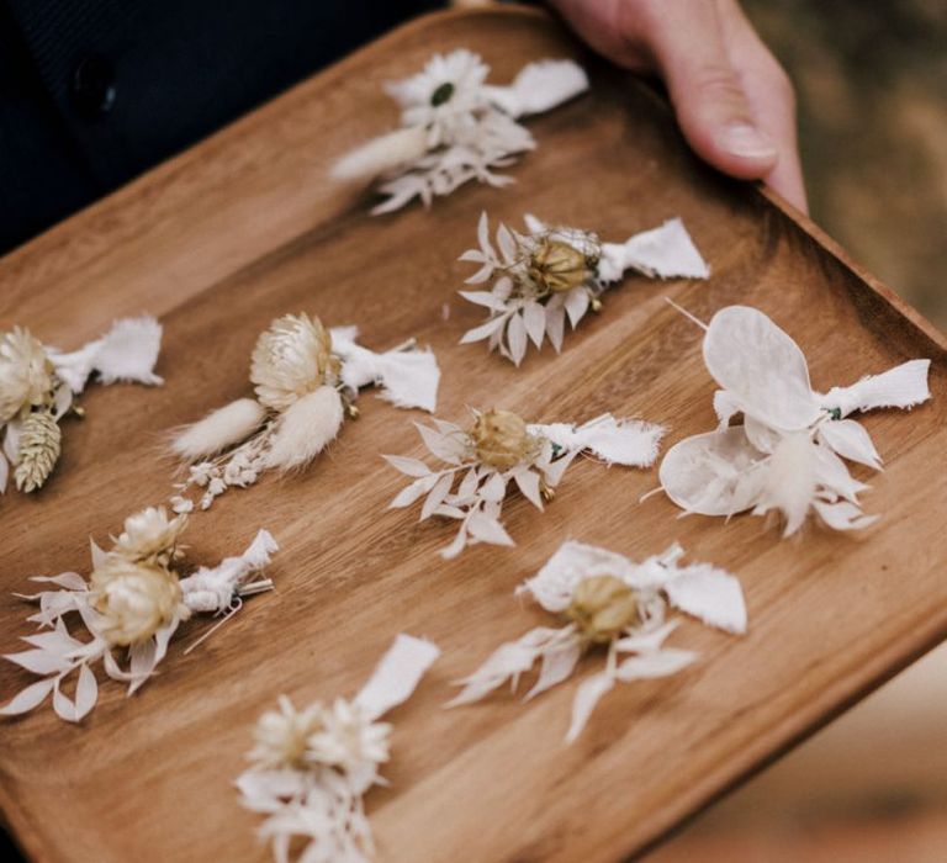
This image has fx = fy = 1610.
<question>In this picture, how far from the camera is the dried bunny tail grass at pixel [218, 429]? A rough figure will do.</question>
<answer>Depth: 49 cm.</answer>
